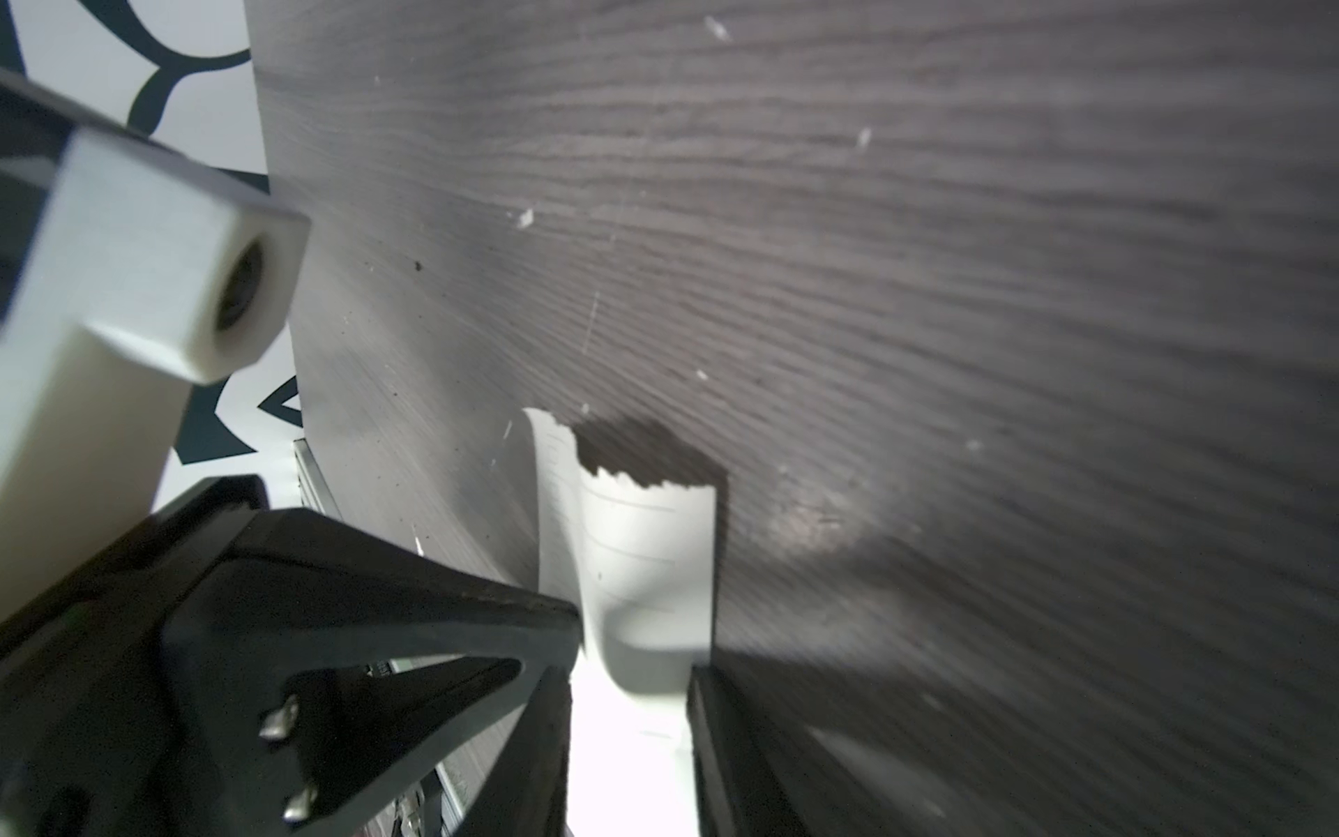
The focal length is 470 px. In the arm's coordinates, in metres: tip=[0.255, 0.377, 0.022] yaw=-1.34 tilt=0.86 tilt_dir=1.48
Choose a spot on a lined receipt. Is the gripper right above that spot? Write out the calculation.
Lined receipt: at (625, 538)
Spot straight below the gripper: (680, 666)
Gap right in the picture ~ -0.014 m
Gap up in the picture ~ 0.025 m
Picture right, in the arm's axes = (cos(yaw), sin(yaw)) = (cos(-1.34), sin(-1.34)) = (0.229, -0.973)
Picture up, in the arm's axes = (-sin(yaw), cos(yaw)) = (0.973, 0.229)
Move = gap right * picture right + gap up * picture up = -0.014 * (0.229, -0.973) + 0.025 * (0.973, 0.229) = (0.021, 0.019) m
Target = tip + move = (0.255, 0.377) + (0.021, 0.019) = (0.276, 0.396) m
Distance to move = sqrt(0.021**2 + 0.019**2) = 0.028 m
Lined up (within 0.02 m)? 0.028 >= 0.02, so no
